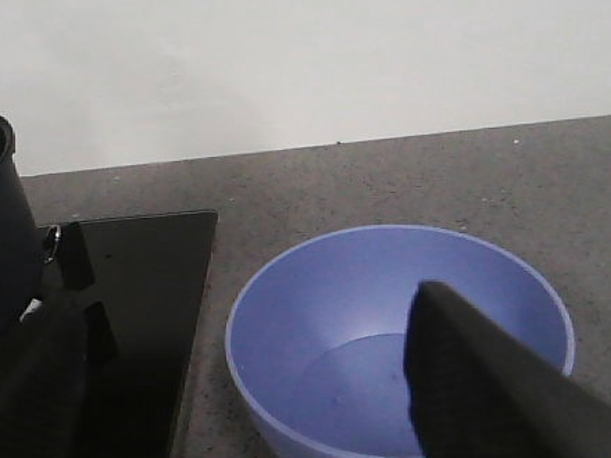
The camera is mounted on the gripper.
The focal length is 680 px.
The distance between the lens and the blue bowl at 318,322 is 377mm.
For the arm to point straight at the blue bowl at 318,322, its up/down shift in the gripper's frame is 151mm down.
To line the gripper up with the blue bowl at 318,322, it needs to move 40mm to the right.
